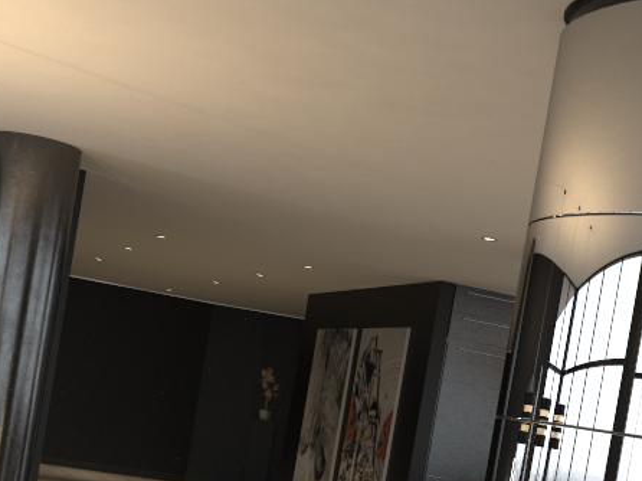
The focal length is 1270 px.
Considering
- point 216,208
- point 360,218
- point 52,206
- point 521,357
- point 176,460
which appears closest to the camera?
point 521,357

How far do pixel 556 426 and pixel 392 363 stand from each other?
335 inches

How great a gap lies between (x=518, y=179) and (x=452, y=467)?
526 centimetres

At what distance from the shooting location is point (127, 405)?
18.6 meters

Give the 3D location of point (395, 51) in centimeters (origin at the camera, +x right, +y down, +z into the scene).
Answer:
(27, -67, 475)

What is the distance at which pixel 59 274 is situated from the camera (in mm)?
7794

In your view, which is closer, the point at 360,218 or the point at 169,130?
the point at 169,130

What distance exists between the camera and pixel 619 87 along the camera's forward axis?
11.9 ft

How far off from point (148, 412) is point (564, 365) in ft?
51.3

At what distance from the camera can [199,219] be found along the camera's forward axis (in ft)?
33.2

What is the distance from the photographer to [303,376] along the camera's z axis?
14.5 m

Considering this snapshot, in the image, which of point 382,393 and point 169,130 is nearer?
point 169,130

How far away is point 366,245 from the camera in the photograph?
32.8 feet

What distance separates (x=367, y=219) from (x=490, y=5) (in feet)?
15.2

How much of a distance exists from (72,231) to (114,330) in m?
10.2

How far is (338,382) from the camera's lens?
13.3 metres

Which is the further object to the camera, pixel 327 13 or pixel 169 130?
pixel 169 130

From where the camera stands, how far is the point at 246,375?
19.0 m

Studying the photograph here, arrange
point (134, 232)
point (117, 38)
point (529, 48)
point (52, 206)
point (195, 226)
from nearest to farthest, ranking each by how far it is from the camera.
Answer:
1. point (529, 48)
2. point (117, 38)
3. point (52, 206)
4. point (195, 226)
5. point (134, 232)

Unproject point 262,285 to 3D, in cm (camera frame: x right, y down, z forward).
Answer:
(-68, 53, 1491)

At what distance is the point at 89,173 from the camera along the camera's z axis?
345 inches

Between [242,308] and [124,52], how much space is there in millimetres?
13841

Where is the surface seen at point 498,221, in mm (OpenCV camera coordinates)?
(1087, -111, 7894)
